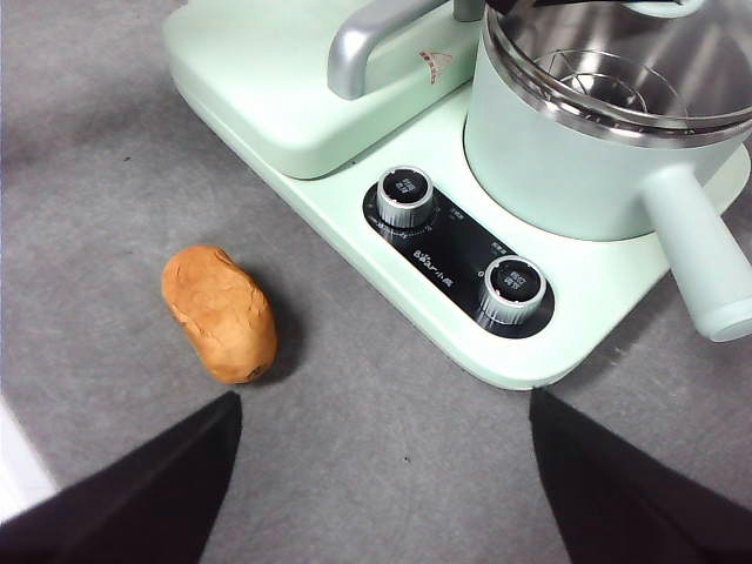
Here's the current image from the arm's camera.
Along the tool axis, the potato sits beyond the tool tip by 17.5 cm.
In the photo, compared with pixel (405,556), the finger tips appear higher.
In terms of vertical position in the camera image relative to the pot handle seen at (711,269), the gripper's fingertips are further down.
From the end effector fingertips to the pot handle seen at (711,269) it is 18.5 cm.
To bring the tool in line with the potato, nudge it left.
